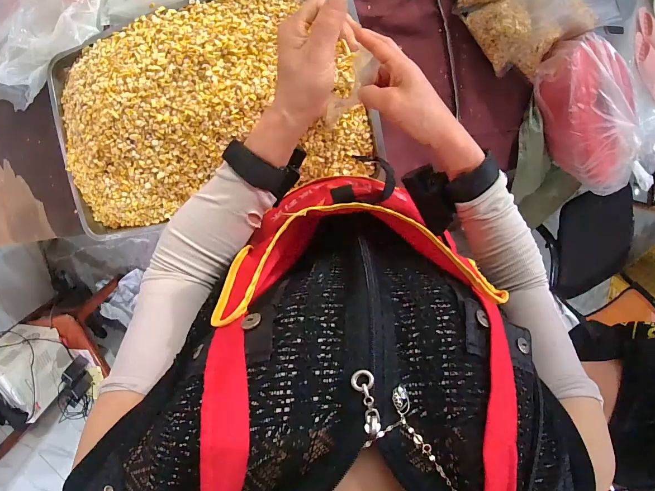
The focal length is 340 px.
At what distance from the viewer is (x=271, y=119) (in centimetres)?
25.9

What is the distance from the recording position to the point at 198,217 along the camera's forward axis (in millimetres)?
287

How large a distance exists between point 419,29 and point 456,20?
0.319 ft

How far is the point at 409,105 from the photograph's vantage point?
11.03 inches

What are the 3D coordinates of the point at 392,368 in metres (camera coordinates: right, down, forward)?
(0.035, 0.062, 0.165)

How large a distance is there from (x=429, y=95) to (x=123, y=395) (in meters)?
0.339

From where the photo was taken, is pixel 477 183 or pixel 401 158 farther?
pixel 401 158

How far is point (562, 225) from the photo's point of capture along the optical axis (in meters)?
0.984

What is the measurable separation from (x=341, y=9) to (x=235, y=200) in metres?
0.181

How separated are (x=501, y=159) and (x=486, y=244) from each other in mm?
392

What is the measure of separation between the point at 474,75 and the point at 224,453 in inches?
26.51

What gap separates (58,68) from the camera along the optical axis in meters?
0.448

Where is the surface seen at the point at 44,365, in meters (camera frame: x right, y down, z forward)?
(-0.971, 0.479, 0.861)

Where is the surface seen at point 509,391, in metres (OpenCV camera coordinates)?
(0.099, 0.079, 0.151)

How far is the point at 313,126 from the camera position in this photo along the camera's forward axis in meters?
0.523

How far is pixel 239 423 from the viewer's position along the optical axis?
149 millimetres

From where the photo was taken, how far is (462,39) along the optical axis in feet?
1.745

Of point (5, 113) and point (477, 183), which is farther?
point (5, 113)

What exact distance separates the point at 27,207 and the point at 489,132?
1.009m

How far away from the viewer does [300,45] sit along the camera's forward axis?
0.231 m
